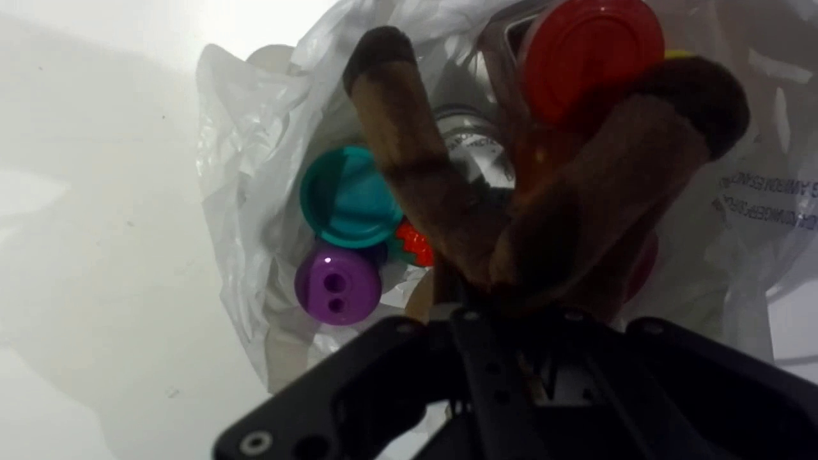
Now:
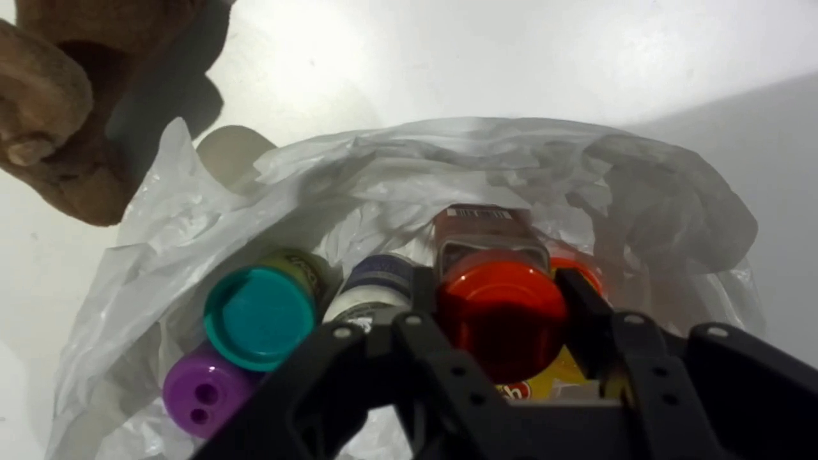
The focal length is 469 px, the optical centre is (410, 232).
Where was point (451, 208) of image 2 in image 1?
[494, 14]
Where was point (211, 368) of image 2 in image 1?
[327, 260]
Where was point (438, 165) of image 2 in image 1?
out of view
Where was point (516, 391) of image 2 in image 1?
hidden
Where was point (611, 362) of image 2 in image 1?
on the gripper
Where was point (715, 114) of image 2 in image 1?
out of view
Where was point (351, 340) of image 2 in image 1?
on the gripper
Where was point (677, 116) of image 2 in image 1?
out of view
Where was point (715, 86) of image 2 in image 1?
out of view
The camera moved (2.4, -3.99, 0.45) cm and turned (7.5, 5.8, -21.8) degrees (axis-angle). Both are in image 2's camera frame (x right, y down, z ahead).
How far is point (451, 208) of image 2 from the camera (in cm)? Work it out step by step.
Match in image 1: (494, 14)
Lens distortion: small
Corrected for the turn = (494, 14) rotated by (-7.5, -5.8, 21.8) degrees = (503, 121)
Shift in y = 121 - 208 = -87 px
Pixels from centre = 121 - 232 = -111 px
Depth = (focal length * move down - pixels from centre * move ahead) / shift = (469 * (-3.99) - (-111) * 0.45) / (-87) = (-1871.31 - (-49.95)) / (-87) = -1821.36 / (-87) = 20.9 cm
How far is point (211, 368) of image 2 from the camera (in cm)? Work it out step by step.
Match in image 1: (327, 260)
Lens distortion: small
Corrected for the turn = (327, 260) rotated by (-7.5, -5.8, 21.8) degrees = (260, 279)
Shift in y = 279 - 368 = -89 px
Pixels from centre = 279 - 232 = 47 px
Depth = (focal length * move down - pixels from centre * move ahead) / shift = (469 * (-3.99) - 47 * 0.45) / (-89) = (-1871.31 - 21.15) / (-89) = -1892.46 / (-89) = 21.3 cm
